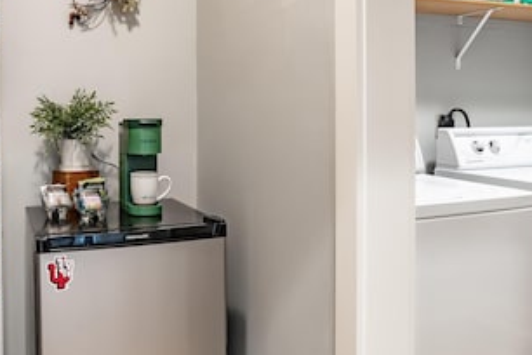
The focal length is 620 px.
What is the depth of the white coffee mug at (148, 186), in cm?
192.7
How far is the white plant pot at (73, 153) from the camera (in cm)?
207.8
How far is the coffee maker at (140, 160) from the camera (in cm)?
196.6
